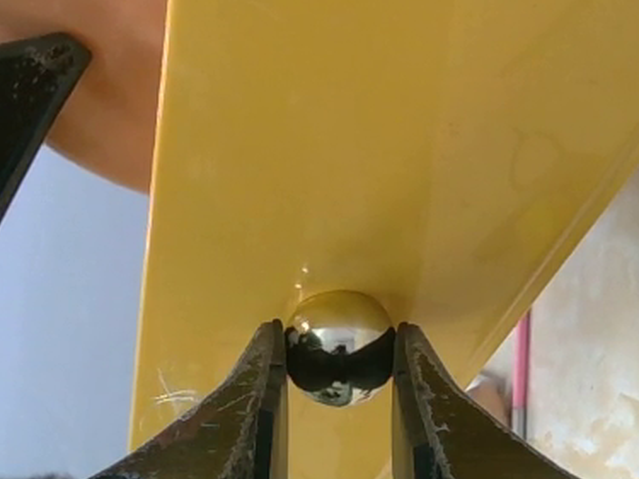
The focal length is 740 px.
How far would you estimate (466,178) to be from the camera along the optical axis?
12.3 centimetres

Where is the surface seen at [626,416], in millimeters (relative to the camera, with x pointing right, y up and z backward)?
(115, -66, -268)

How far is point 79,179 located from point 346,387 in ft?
2.025

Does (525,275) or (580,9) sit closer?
(580,9)

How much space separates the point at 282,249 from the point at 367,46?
0.043m

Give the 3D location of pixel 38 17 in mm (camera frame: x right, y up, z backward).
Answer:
(-87, 69, -235)

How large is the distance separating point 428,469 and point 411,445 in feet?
0.037

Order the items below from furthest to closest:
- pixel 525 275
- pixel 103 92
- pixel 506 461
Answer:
pixel 103 92 → pixel 525 275 → pixel 506 461

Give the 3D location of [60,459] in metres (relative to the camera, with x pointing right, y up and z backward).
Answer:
(-0.253, -0.217, -0.742)

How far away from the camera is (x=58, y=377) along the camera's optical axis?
730 mm

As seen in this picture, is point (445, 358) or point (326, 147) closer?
point (326, 147)

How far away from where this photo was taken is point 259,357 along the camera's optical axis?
0.397 feet

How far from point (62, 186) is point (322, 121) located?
0.637 metres

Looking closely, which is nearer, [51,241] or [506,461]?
[506,461]

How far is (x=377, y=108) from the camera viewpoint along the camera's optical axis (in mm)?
113

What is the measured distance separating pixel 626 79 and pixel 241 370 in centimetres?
7.5

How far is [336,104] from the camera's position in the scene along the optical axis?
0.370 ft

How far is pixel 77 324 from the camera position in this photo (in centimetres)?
72.7

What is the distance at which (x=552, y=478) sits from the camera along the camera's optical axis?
75 millimetres

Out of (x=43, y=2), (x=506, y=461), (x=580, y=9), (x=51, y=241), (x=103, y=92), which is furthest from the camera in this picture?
(x=51, y=241)

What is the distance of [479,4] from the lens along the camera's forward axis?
0.101 meters

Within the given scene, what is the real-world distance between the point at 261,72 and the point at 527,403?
0.276 meters

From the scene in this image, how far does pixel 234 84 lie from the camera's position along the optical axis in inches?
4.33
